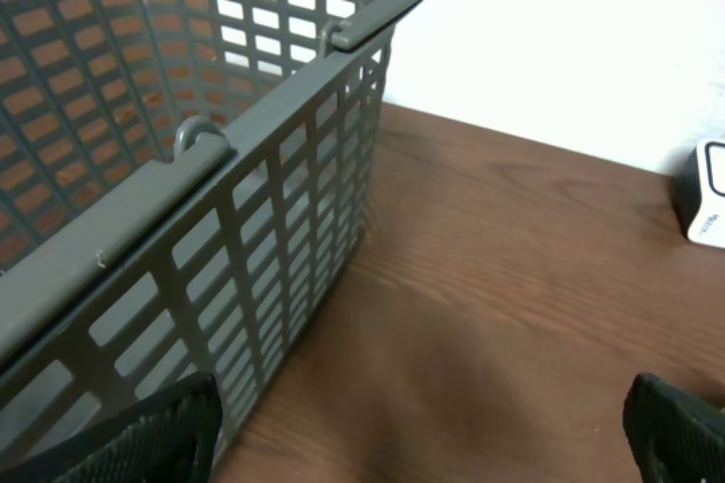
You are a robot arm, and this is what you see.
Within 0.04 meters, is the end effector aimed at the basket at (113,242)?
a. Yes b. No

b

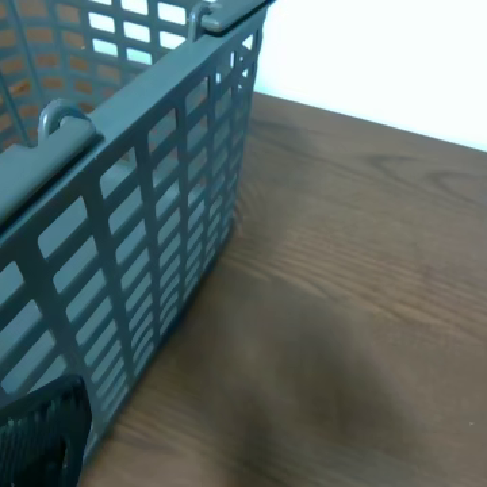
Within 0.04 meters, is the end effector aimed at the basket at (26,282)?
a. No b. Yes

a

